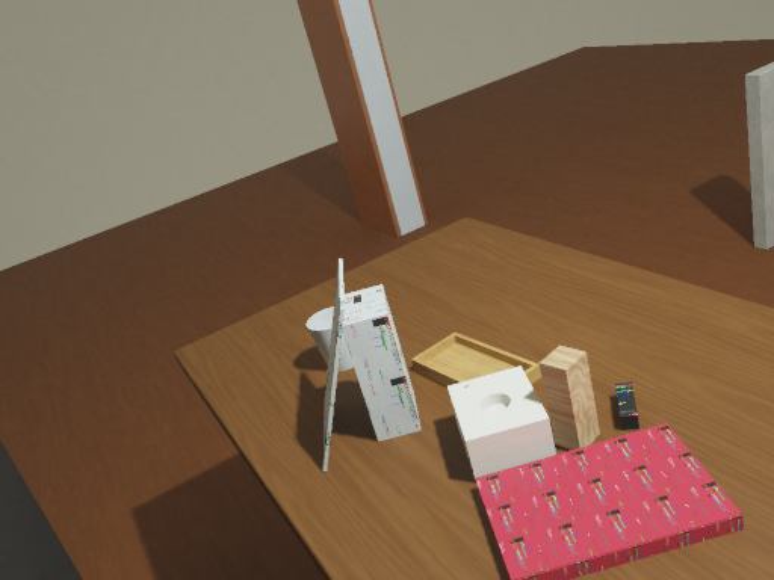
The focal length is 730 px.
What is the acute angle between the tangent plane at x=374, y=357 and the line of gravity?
0°
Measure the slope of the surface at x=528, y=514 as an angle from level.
0°
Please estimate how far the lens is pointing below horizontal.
24°
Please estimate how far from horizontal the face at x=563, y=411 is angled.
90°
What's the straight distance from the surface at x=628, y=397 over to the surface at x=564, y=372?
14 centimeters
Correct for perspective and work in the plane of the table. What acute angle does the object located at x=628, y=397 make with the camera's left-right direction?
79°
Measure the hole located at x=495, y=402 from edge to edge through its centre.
4 centimeters
